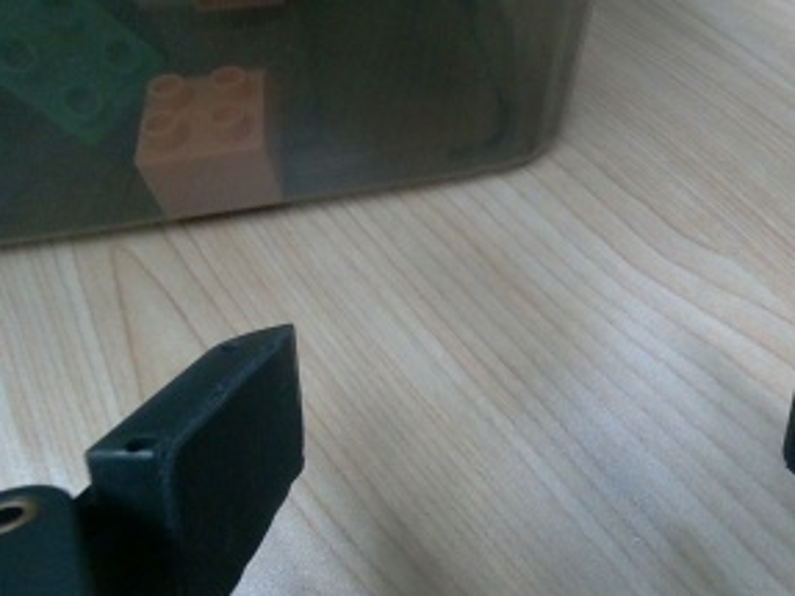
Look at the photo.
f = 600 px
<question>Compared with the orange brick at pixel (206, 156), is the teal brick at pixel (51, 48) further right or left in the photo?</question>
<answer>Left</answer>
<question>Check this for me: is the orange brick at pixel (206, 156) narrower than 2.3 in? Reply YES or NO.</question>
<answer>YES</answer>
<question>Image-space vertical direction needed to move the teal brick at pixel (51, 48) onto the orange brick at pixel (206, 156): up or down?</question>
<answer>Down</answer>
